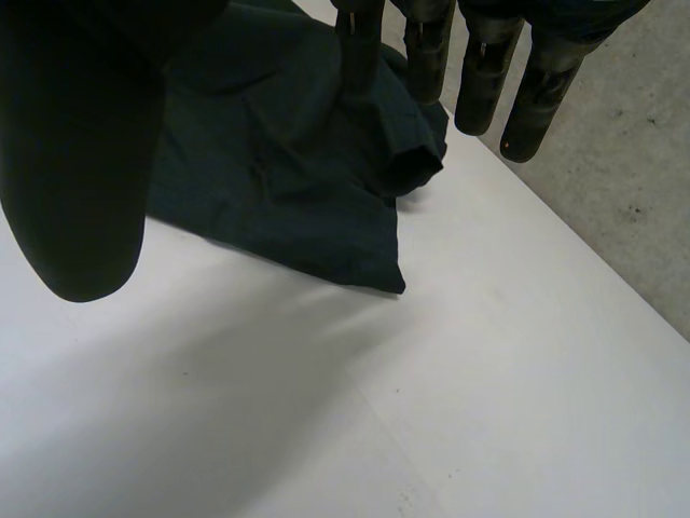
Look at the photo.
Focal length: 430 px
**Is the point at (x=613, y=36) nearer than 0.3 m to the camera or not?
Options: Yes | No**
No

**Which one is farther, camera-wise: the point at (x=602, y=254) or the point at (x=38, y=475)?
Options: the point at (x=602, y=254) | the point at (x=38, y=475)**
the point at (x=602, y=254)

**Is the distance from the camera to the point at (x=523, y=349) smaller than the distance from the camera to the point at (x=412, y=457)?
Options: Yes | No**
No

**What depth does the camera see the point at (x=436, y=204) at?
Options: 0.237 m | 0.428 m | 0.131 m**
0.428 m

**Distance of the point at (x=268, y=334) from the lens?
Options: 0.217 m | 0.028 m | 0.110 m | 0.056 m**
0.217 m

